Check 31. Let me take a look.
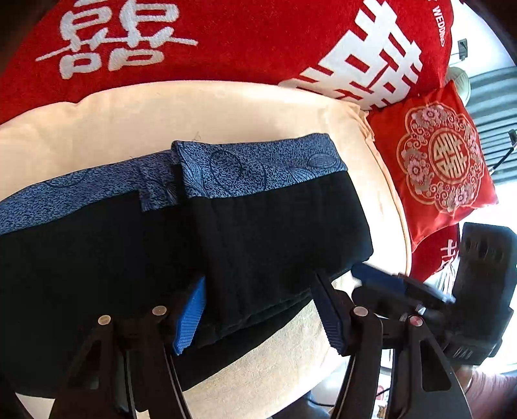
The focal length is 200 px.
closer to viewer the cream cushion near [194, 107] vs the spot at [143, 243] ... the spot at [143, 243]
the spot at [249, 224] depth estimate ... 143 mm
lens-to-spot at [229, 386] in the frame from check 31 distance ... 146 mm
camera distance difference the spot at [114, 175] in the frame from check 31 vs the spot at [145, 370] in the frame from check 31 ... 84 mm
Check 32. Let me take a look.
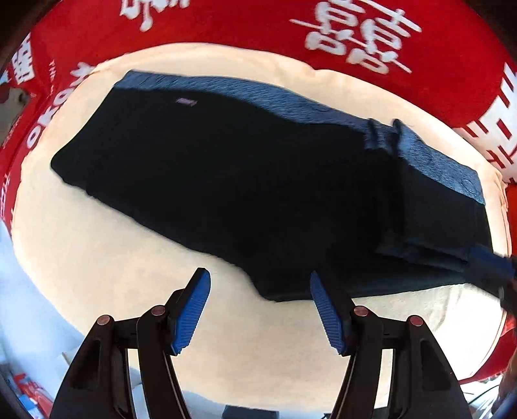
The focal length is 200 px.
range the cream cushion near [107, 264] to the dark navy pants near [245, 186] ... 166 mm
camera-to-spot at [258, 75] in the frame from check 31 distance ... 237 mm
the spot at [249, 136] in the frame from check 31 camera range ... 229 mm
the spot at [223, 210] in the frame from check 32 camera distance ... 162 mm
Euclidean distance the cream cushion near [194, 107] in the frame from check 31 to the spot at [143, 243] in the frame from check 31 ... 167 mm
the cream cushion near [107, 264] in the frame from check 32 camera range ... 161 mm
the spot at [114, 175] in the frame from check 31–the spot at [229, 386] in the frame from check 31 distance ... 224 mm
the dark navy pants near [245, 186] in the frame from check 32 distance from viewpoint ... 167 mm
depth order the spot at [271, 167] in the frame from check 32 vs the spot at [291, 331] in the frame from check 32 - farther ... the spot at [271, 167] in the frame from check 32
